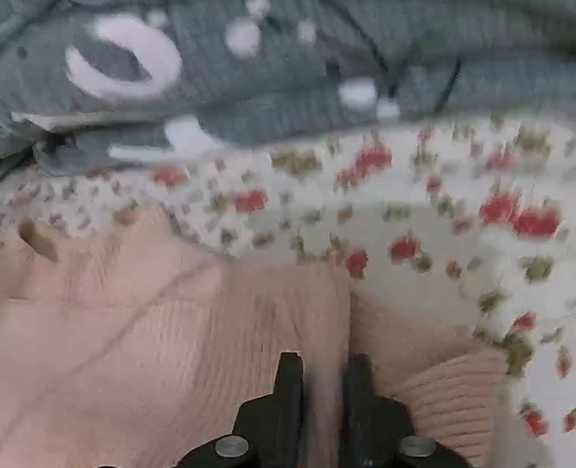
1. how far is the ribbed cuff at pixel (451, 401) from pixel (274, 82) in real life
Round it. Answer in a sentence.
I'd say 21 centimeters.
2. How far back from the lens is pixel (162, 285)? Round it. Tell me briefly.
Maybe 22 centimeters.
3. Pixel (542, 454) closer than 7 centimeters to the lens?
nope
